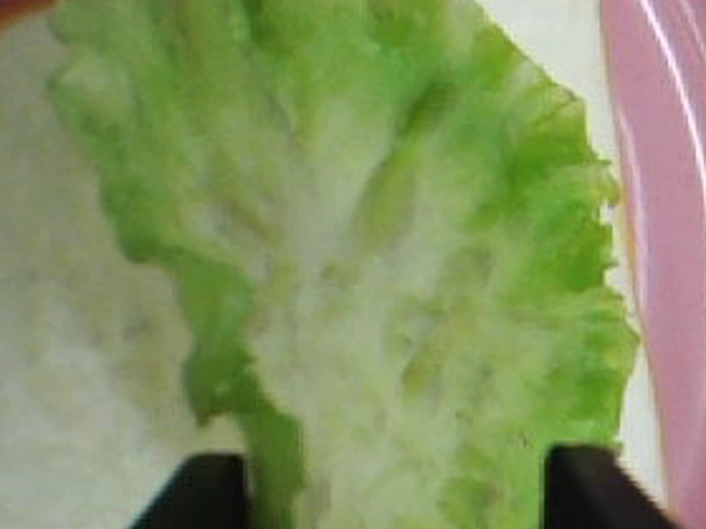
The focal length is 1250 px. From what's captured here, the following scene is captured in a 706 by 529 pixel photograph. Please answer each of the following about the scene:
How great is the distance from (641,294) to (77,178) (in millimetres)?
110

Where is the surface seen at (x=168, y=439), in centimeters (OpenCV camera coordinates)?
(-2.3, 2.2, 15.9)

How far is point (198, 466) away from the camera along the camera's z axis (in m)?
0.113

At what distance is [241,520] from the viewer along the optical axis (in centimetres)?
11.4

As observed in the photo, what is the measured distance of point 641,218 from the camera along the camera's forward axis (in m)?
0.220

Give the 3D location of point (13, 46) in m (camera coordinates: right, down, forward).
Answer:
(-0.040, -0.026, 0.148)

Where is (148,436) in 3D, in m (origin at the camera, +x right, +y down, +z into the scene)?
(-0.026, 0.021, 0.158)

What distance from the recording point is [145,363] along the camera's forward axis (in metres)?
0.157

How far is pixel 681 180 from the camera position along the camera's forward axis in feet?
0.724

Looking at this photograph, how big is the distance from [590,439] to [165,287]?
56mm

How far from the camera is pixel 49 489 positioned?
15.4 cm

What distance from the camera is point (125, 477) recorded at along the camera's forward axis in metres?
0.158

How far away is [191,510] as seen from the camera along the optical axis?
0.104m

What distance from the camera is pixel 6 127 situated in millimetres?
148
